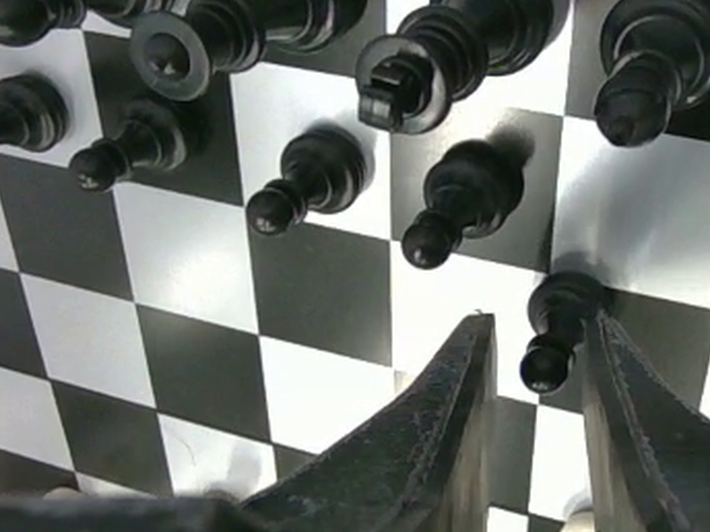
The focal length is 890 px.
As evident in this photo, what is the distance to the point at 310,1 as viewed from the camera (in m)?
0.144

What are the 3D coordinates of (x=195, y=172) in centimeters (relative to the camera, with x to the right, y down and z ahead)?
(-3.0, -1.9, 18.6)

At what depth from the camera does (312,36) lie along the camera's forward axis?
14.8 cm

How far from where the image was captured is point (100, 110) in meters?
0.189

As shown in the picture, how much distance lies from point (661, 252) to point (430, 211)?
41mm

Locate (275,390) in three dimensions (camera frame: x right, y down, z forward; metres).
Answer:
(-0.017, 0.028, 0.209)

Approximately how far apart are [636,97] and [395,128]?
3.0 cm

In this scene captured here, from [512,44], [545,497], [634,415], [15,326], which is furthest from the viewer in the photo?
[15,326]

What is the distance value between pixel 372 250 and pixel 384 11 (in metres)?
0.048

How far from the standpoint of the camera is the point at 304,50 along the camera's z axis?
15.3 centimetres

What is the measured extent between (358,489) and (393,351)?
108mm

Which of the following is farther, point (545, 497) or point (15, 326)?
point (15, 326)

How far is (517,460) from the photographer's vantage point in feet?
0.617

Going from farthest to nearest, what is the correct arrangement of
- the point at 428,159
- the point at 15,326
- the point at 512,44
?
the point at 15,326 > the point at 428,159 > the point at 512,44

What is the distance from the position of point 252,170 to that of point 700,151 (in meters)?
0.086

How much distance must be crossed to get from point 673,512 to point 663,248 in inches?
3.44

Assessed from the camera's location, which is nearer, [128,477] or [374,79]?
[374,79]

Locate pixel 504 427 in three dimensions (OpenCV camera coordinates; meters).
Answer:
(0.031, 0.034, 0.185)

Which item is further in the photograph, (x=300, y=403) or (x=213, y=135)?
(x=300, y=403)

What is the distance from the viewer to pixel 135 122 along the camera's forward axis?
0.176 m

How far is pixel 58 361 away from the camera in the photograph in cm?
23.9

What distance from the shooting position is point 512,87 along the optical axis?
0.474ft

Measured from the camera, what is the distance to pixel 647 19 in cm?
11.9
